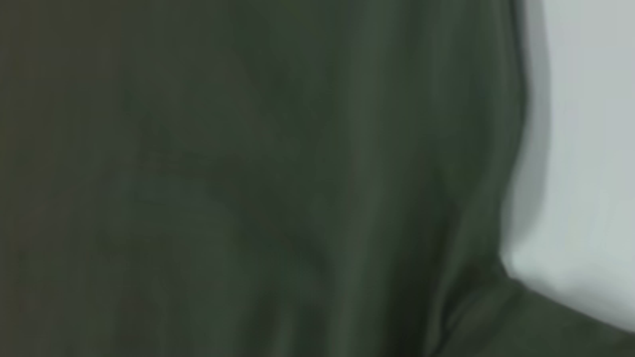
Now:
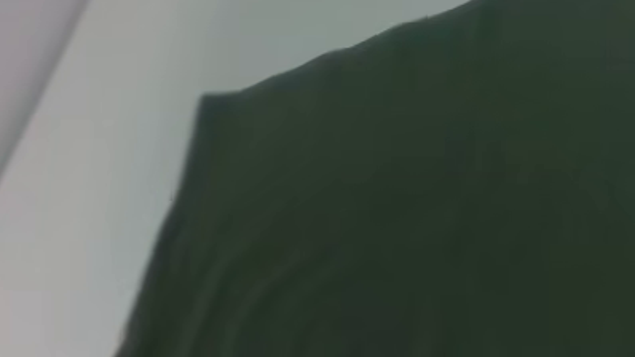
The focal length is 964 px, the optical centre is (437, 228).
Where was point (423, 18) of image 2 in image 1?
out of view
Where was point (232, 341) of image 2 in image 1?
out of view
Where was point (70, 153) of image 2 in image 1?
out of view
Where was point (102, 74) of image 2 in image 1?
out of view
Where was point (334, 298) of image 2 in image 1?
out of view
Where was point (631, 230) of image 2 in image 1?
out of view
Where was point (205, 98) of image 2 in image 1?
out of view
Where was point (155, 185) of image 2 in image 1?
out of view
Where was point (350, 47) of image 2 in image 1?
out of view
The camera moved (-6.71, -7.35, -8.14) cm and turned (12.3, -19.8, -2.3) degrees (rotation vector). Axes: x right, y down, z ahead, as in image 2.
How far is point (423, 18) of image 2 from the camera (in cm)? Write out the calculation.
Match in image 1: out of view, so can't triangulate
Estimated depth: about 68.7 cm
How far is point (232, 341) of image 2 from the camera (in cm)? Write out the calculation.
Match in image 1: out of view, so can't triangulate
Estimated depth: about 60.3 cm
